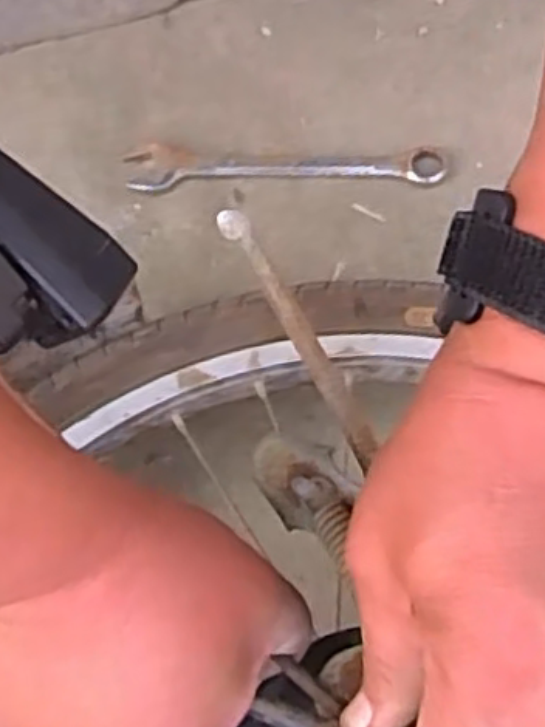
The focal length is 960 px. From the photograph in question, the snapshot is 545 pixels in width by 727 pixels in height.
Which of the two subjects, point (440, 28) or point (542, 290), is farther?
point (440, 28)

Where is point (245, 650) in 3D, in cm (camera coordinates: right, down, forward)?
(-0.8, 8.6, 29.0)

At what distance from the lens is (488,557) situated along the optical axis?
0.738 feet

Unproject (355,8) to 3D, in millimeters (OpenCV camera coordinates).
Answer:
(56, -241, 645)

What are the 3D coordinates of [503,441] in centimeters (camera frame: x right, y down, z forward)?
(5.7, 1.9, 23.5)

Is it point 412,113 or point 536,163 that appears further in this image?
point 412,113

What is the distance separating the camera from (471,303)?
0.248 meters

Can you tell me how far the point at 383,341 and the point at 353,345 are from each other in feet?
0.047

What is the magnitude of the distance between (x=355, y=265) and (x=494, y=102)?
0.468ft

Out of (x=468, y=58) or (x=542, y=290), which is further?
(x=468, y=58)

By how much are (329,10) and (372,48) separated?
0.047 metres

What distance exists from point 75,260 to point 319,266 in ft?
1.028

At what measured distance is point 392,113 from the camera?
0.599 m

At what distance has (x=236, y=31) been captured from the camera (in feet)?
2.086

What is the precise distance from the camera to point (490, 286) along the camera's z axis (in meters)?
0.240

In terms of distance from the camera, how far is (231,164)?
59.3cm

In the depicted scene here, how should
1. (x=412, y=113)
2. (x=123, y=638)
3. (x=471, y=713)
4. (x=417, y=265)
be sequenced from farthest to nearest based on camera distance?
1. (x=412, y=113)
2. (x=417, y=265)
3. (x=123, y=638)
4. (x=471, y=713)

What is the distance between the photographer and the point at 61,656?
265 millimetres

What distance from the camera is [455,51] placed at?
0.612 meters

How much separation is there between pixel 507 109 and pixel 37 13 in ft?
1.095

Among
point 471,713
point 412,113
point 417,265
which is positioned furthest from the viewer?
point 412,113

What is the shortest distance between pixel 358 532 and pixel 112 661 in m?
0.076

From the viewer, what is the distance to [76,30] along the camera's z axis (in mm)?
666
